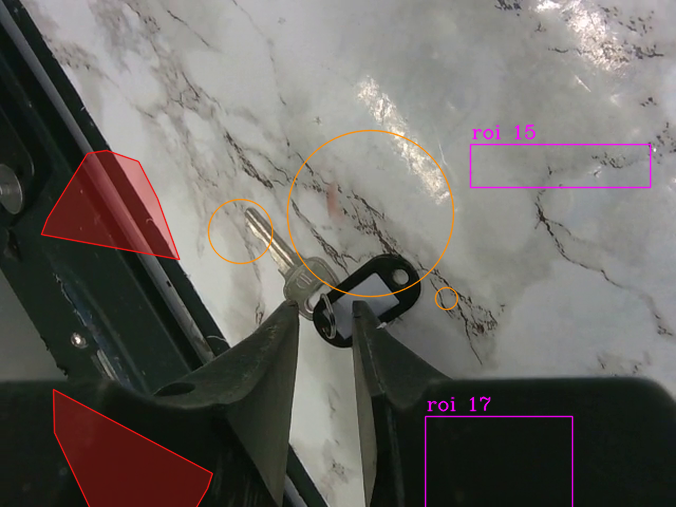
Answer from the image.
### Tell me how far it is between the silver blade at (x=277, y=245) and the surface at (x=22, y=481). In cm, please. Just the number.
14.2

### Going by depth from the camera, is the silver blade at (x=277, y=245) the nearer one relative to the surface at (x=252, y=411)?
No

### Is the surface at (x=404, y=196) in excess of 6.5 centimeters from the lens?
Yes

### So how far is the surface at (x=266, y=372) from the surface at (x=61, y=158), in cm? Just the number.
21.8

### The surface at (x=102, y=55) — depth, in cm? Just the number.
19.3

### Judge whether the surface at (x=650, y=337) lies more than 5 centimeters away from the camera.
Yes

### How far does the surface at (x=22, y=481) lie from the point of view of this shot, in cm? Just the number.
3.0

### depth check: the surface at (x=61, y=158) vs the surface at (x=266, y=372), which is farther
surface at (x=61, y=158)

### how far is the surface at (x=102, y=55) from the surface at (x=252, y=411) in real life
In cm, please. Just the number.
19.4

